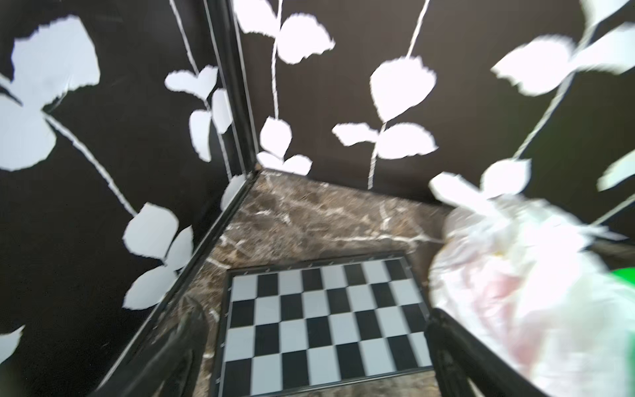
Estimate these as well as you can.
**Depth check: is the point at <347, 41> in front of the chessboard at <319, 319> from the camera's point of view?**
no

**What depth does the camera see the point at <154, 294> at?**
around 0.350 metres

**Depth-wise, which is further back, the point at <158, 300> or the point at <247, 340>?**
the point at <158, 300>

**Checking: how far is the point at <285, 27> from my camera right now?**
around 0.364 metres

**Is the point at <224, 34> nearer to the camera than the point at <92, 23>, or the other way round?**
the point at <92, 23>

